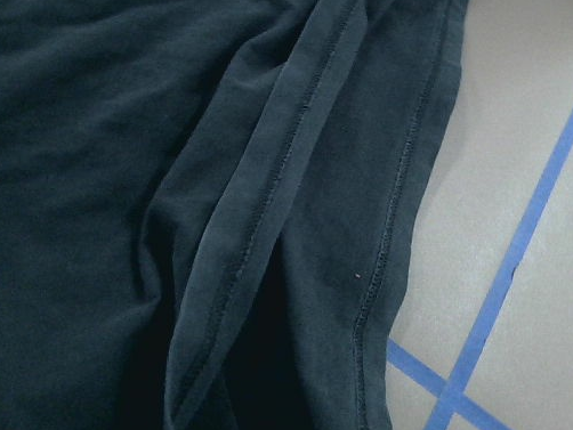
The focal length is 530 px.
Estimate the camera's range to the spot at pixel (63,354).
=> It's roughly 21.7 centimetres from the lens.
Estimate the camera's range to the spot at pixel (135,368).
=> It's roughly 22.2 centimetres from the lens.
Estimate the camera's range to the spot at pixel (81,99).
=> It's roughly 27.7 centimetres from the lens.
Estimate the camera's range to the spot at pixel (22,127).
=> It's roughly 26.4 centimetres from the lens.
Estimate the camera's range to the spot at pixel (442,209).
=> It's roughly 30.5 centimetres from the lens.
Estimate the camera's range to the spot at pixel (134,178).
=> It's roughly 26.3 centimetres from the lens.
